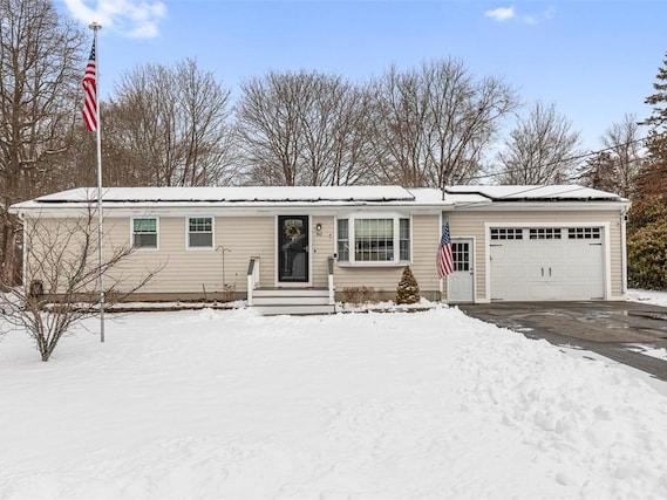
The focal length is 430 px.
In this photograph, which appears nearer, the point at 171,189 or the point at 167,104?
the point at 171,189

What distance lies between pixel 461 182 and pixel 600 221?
13.0m

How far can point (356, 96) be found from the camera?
25.7 m

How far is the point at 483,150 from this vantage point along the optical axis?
2686 cm

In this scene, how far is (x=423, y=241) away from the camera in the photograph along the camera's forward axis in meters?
13.0

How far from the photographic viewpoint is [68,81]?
59.3 feet

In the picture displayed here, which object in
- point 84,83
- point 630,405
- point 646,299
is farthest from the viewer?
point 646,299

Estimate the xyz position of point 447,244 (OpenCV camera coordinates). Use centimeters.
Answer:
(317, -17, 1207)

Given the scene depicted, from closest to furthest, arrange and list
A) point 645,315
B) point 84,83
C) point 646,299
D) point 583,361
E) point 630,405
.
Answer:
1. point 630,405
2. point 583,361
3. point 84,83
4. point 645,315
5. point 646,299

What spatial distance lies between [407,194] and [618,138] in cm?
2481

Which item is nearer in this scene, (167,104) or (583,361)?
(583,361)

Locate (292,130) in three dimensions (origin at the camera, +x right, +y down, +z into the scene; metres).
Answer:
(-2.40, -6.95, 24.78)

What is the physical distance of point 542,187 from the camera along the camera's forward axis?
15234mm

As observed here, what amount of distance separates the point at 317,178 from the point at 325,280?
1329cm

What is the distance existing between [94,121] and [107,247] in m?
5.54

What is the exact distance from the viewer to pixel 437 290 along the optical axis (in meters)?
12.9

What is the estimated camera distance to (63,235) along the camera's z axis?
12223 mm

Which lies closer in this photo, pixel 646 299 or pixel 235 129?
pixel 646 299

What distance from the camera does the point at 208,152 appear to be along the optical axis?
24343mm

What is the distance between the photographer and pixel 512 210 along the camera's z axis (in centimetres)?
1366

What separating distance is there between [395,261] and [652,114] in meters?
21.0

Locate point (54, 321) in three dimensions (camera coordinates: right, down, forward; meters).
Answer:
(-4.41, 1.13, 6.61)

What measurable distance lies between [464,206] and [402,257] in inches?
109
